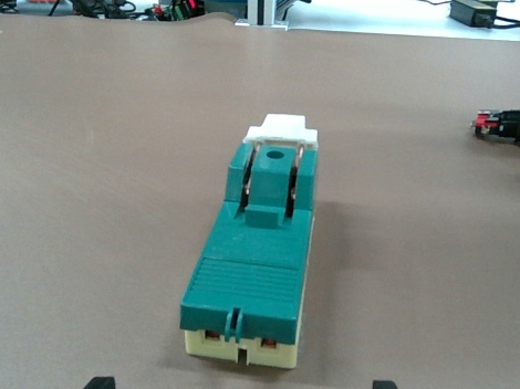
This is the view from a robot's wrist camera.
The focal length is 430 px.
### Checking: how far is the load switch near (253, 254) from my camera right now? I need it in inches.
About 7.0 in from the camera.

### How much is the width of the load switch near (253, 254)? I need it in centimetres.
Around 4.3 cm, I'd say.

